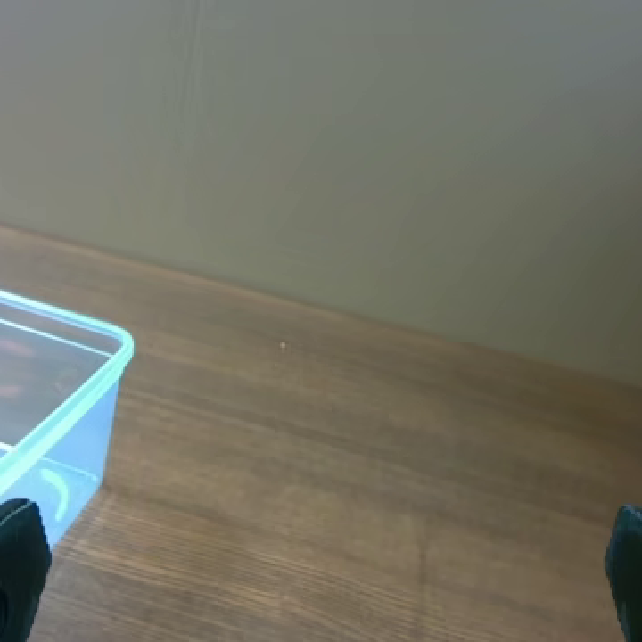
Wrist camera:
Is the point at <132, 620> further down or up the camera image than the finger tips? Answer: down
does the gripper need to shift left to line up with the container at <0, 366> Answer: yes
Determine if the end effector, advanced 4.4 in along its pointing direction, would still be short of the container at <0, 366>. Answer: yes
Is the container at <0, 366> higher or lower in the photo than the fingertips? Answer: higher
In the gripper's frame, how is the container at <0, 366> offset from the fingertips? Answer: left by 7.4 in; down by 3.6 in; forward by 8.5 in
